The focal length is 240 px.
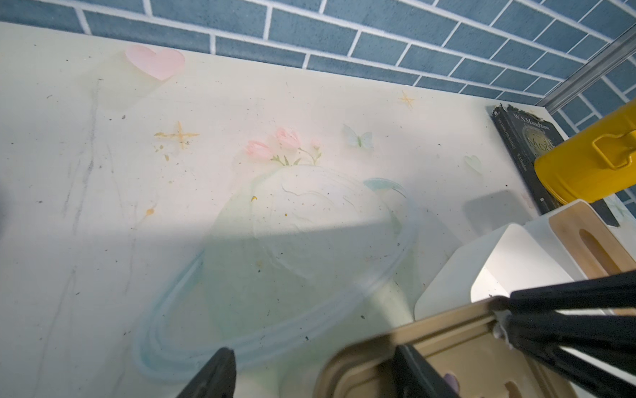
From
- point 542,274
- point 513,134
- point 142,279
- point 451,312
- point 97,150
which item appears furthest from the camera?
point 513,134

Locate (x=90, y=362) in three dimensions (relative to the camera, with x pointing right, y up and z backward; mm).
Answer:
(-129, -86, -129)

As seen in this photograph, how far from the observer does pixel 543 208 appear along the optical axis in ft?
1.185

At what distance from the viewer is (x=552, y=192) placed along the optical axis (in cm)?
36.3

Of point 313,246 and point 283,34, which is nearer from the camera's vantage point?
point 313,246

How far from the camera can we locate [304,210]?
22.5 cm

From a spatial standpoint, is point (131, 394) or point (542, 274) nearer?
point (131, 394)

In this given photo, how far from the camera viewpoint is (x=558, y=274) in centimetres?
21.5

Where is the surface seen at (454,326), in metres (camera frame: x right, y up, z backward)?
(0.060, -0.053, -0.104)

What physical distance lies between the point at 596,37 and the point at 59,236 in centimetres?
83.5

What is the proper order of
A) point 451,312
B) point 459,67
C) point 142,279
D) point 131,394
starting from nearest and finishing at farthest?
point 451,312, point 131,394, point 142,279, point 459,67

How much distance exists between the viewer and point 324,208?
9.20 inches

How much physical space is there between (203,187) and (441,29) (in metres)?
0.401

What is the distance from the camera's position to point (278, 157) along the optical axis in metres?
0.245

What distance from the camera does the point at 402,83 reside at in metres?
0.438

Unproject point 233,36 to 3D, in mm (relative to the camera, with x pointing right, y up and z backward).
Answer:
(-104, 184, -303)

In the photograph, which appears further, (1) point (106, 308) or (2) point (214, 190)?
(2) point (214, 190)

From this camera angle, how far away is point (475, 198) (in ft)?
1.072

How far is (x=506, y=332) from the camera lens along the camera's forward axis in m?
0.110

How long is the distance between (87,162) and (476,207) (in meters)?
0.407

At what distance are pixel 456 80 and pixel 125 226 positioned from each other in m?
0.550

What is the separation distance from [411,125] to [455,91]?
0.727ft

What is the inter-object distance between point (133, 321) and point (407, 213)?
254 mm
